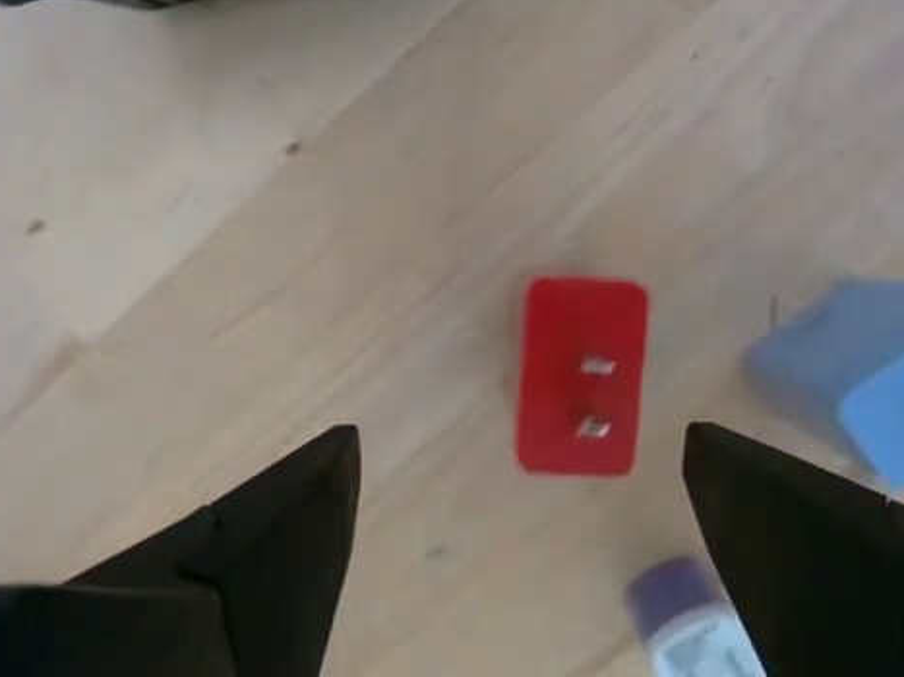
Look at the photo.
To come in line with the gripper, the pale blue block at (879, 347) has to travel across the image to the left.
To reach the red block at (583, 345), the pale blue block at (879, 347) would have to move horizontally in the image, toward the left.
